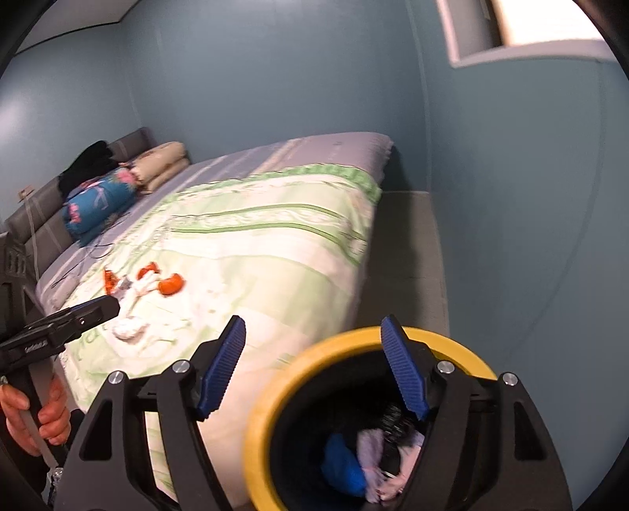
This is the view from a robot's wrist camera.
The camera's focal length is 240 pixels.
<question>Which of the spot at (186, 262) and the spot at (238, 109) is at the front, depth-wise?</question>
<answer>the spot at (186, 262)</answer>
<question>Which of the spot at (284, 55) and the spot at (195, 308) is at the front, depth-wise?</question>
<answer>the spot at (195, 308)</answer>
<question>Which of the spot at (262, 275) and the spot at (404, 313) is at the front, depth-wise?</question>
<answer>the spot at (262, 275)</answer>
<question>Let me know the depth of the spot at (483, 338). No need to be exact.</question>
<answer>roughly 41cm</answer>
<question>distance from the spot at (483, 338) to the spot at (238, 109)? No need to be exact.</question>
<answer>roughly 200cm</answer>
